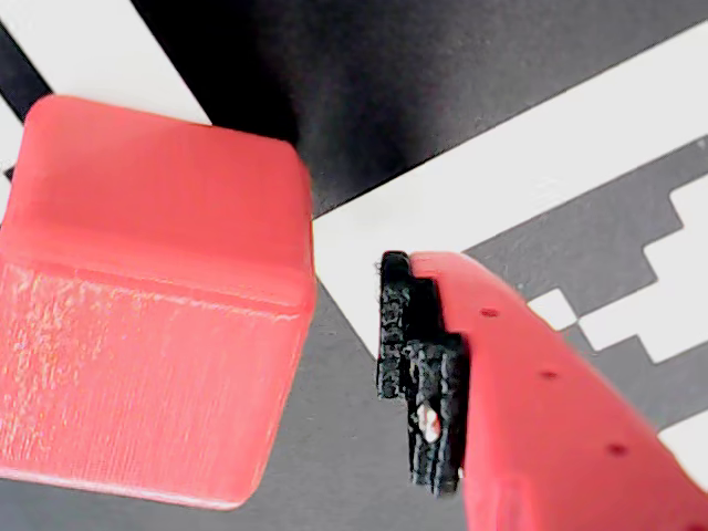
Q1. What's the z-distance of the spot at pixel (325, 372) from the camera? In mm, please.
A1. 151 mm

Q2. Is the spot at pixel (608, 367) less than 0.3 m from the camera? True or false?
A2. true

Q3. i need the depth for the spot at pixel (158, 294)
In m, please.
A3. 0.08 m

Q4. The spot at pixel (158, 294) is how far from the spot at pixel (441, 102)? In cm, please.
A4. 6 cm

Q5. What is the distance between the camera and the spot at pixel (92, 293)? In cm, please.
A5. 8 cm

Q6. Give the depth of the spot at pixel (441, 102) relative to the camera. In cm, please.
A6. 12 cm

